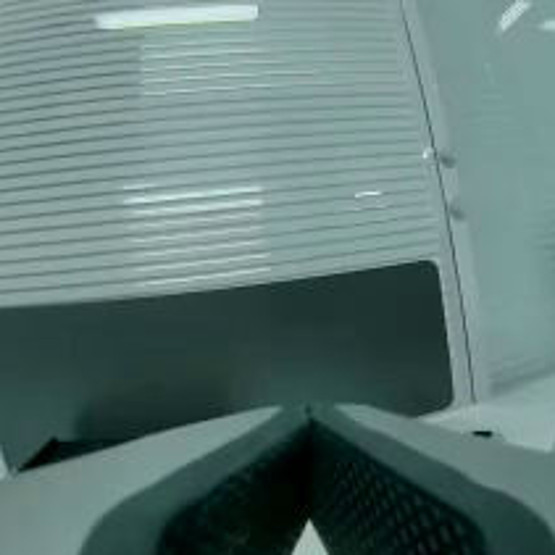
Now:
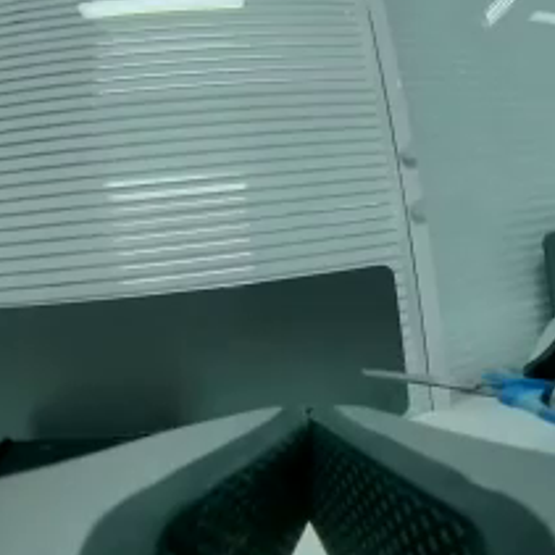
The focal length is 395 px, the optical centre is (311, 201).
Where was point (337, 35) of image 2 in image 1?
[372, 40]
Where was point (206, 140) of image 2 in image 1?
[249, 141]
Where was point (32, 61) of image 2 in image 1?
[72, 63]
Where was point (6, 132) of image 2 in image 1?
[46, 132]
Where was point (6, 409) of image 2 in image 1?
[51, 409]
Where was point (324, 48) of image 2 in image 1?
[360, 53]
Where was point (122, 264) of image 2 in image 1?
[166, 263]
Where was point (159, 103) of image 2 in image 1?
[201, 105]
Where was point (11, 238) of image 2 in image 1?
[52, 237]
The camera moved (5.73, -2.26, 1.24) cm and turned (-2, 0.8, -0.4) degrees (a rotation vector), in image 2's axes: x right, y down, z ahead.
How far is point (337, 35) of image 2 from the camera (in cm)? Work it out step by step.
Match in image 1: (372, 40)
Lens distortion: too large to triangulate
Estimated depth ≈ 66.7 cm
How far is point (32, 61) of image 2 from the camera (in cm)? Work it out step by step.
Match in image 1: (72, 63)
Lens distortion: too large to triangulate
Estimated depth ≈ 55.9 cm
